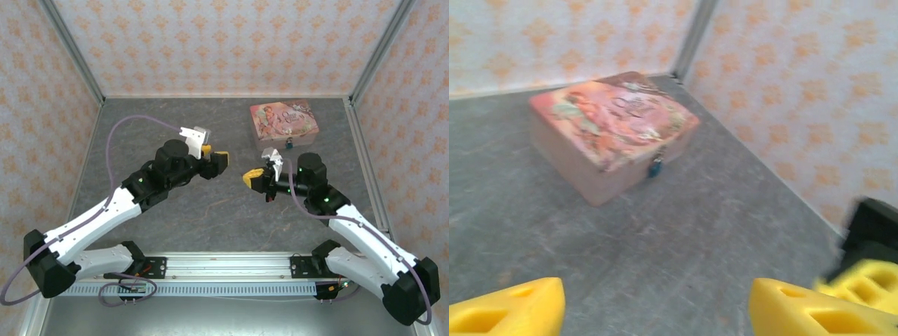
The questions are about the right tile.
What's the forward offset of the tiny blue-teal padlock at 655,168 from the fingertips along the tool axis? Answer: Still 39.3 cm.
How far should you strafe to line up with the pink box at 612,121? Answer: 6.9 cm to the left, roughly.
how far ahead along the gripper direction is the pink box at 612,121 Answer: Roughly 39.0 cm ahead of the tips.
